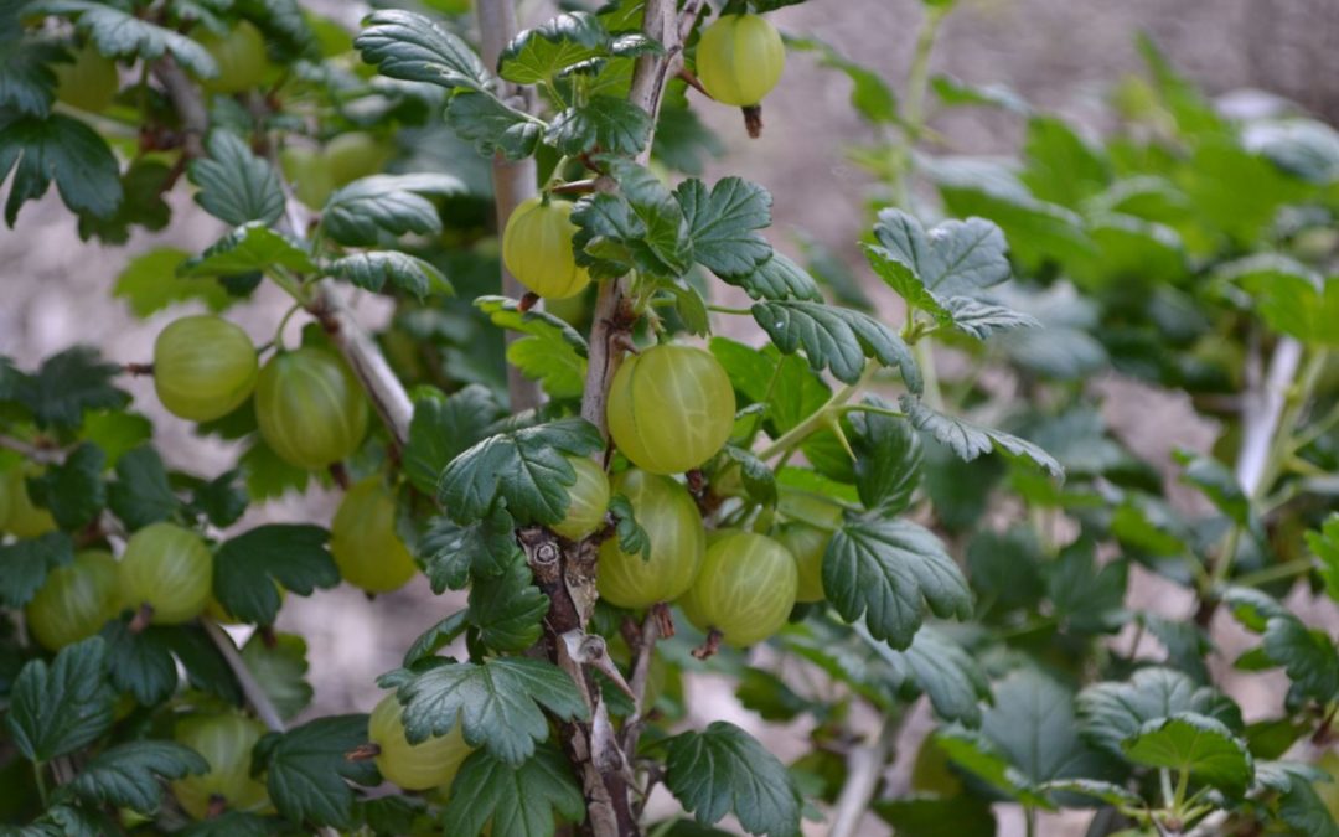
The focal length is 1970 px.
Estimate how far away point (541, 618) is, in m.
0.28
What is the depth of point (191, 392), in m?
0.33
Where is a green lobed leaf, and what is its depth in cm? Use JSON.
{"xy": [487, 702], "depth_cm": 27.1}
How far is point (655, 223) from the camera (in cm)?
26.6
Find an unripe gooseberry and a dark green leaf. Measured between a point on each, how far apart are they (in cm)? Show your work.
Unripe gooseberry: at (665, 540), depth ≈ 29.2 cm
Dark green leaf: at (836, 337), depth ≈ 28.0 cm
Gap in the image plane ≈ 3.8 cm
Depth gap = 29.2 - 28.0 = 1.2 cm
Distance = √(gap in the image plane² + depth gap²) = √(3.8² + 1.2²) = 4.0 cm
